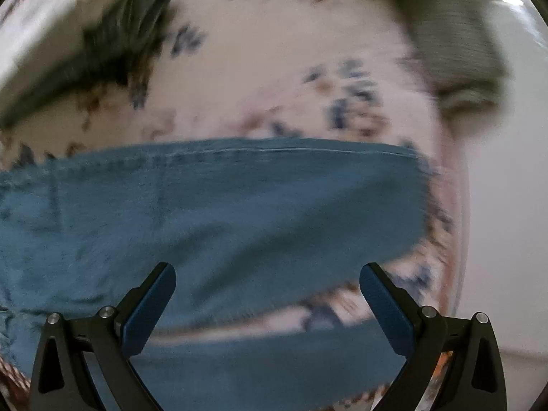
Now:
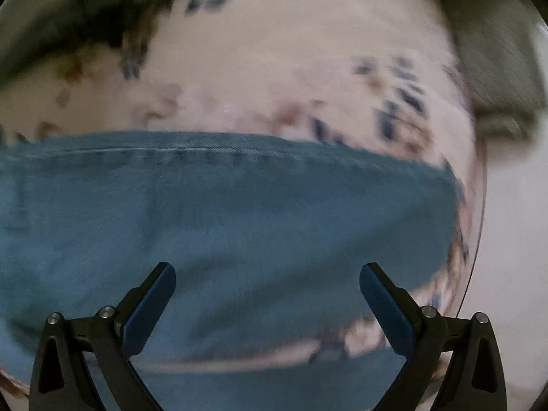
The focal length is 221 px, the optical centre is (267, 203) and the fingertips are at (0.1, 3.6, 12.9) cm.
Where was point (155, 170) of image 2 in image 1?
[162, 170]
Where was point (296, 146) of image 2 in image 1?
[262, 142]
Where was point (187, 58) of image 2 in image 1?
[177, 90]
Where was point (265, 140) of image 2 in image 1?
[238, 141]
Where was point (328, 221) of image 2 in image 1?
[294, 196]
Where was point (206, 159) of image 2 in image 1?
[197, 159]
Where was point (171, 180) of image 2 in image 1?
[173, 176]
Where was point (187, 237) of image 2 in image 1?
[188, 215]
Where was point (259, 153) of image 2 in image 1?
[235, 150]
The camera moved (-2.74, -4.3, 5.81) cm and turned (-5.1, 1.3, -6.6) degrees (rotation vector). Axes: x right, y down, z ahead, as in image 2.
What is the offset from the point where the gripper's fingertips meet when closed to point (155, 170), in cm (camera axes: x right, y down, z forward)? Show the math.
Same point in image 1: (162, 170)
Lens distortion: too large to triangulate
Estimated depth ≈ 15.2 cm
Right of the camera ≈ -8.6 cm
Down from the camera ≈ -2.5 cm
Offset = (right, down, depth) - fingertips = (-8.6, -2.5, 15.2) - (0.1, 3.6, 12.9) = (-8.7, -6.1, 2.3) cm
Between the fingers? no
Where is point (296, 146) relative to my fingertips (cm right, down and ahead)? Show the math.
Same point in image 1: (262, 142)
Lens distortion: small
Without the rotation = (262, 142) rotated by (5.1, -1.3, 6.6) degrees = (265, 120)
Shift in x = 265 - 296 = -31 px
Pixels from centre = 265 - 267 = -2 px
Depth = (focal length * move right - pixels from centre * move ahead) / shift = (221 * (-2.74) - (-2) * 5.81) / (-31) = (-605.54 - (-11.62)) / (-31) = -593.92 / (-31) = 19.2 cm
Right of the camera ≈ 2.6 cm
Down from the camera ≈ -5.1 cm
Offset = (right, down, depth) - fingertips = (2.6, -5.1, 19.2) - (0.1, 3.6, 12.9) = (2.5, -8.7, 6.3) cm
Between the fingers? no
